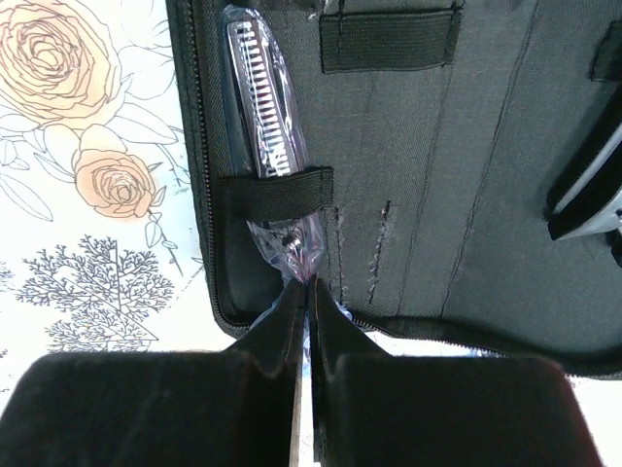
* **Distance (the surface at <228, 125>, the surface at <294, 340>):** 0.070 m
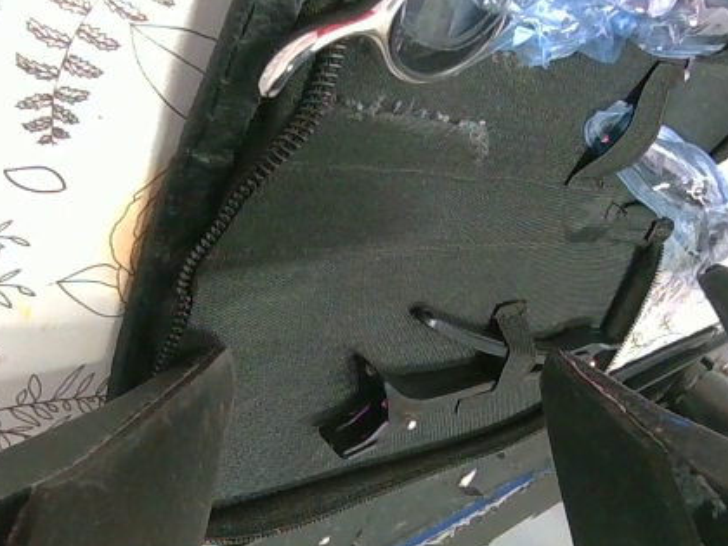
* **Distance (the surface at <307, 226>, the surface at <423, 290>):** 0.053 m
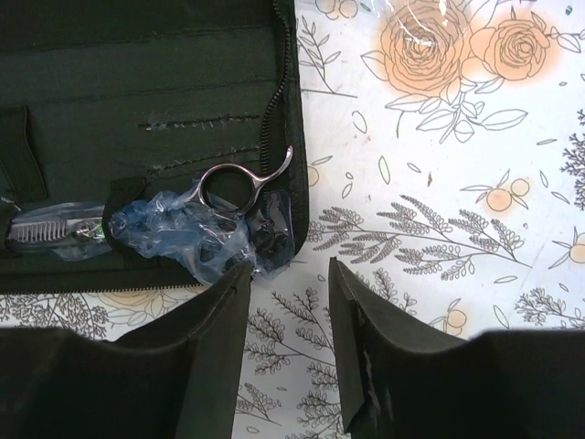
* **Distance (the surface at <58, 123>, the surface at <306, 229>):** 0.122 m
